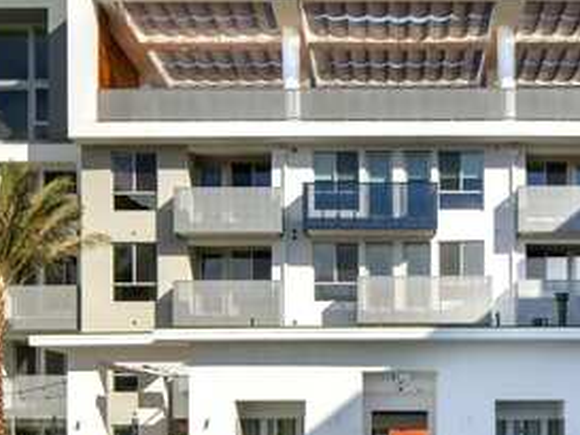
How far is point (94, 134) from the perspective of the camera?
25915 millimetres

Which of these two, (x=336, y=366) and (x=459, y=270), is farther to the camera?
(x=459, y=270)

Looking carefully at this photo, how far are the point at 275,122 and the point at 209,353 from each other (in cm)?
638

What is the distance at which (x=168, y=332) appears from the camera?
21473mm

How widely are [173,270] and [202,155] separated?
9.76 feet

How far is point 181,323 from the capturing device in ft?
76.1

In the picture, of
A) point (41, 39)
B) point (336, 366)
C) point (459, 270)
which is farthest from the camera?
point (41, 39)

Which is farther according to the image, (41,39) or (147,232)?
(41,39)

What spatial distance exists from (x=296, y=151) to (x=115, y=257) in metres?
5.34

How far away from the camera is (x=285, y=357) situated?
21.3 metres

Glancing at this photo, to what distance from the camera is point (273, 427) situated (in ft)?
72.9

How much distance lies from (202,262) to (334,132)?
5.02m

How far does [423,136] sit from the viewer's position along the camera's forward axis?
24789mm

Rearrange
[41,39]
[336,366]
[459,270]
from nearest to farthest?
[336,366] → [459,270] → [41,39]

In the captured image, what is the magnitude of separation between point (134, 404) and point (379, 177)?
401 inches

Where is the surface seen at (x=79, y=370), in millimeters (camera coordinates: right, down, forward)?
(-4484, 3292, 22771)

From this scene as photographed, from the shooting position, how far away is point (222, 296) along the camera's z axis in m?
23.2

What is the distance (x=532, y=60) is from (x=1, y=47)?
16.0 meters

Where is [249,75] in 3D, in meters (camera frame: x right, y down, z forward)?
(-1.09, -3.96, 29.93)

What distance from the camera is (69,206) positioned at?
1028 inches

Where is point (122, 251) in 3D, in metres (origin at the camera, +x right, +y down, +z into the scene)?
(-4.18, 0.88, 26.80)

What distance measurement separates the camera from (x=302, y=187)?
83.1 ft

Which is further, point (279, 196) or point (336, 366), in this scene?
point (279, 196)
